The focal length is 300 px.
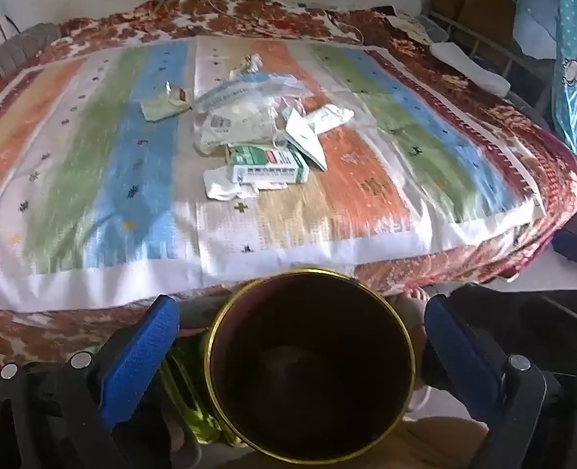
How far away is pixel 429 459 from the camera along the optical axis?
0.304 m

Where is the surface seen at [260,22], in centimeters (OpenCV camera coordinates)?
(-11.9, -81.3, 95.8)

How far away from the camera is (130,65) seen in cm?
64.6

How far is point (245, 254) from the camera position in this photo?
350 mm

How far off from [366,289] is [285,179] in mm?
178

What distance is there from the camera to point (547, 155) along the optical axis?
56.9cm

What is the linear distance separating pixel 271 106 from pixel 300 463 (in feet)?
1.423

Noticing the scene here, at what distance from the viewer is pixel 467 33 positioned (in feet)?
3.065

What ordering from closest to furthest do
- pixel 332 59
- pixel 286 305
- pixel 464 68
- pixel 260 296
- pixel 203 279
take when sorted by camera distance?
pixel 203 279 → pixel 260 296 → pixel 286 305 → pixel 332 59 → pixel 464 68

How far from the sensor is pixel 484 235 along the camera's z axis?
44.6 cm

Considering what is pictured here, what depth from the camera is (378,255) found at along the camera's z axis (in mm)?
409

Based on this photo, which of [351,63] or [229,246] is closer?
[229,246]

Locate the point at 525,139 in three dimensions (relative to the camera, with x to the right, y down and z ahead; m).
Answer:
(0.650, -0.250, 0.612)

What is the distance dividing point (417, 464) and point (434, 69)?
1196mm

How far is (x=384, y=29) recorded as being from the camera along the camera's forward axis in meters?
1.054

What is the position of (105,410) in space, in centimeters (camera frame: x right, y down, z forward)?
(-4.7, 4.5, 5.7)

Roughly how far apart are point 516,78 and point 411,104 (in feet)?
2.031

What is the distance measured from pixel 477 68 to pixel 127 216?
4.123 ft

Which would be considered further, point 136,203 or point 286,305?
point 286,305

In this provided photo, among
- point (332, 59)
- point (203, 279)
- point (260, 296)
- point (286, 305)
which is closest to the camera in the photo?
point (203, 279)

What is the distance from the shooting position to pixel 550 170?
0.535 m

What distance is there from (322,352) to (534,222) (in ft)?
1.773

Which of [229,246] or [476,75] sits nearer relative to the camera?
[229,246]
